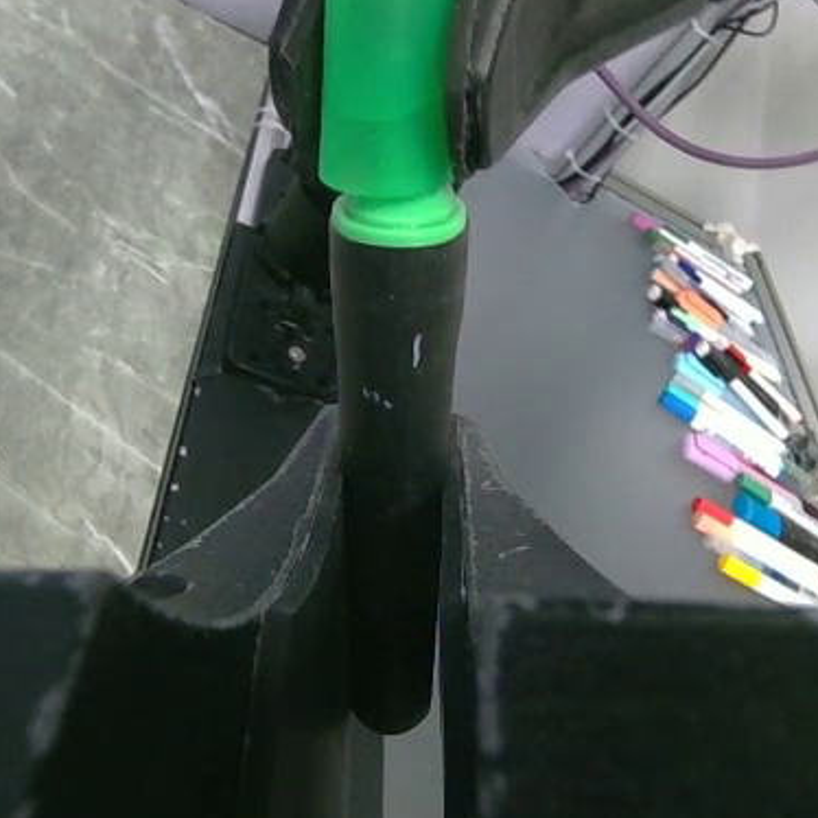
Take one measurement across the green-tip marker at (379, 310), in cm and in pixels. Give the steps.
Physical size ≈ 1.5 cm
Edges: (335, 309), (460, 312)
Size in the image = √((460 − 335)² + (312 − 309)²) = 125 px
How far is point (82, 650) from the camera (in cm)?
3.9
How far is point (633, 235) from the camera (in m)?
0.82
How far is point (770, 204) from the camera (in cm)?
98.3
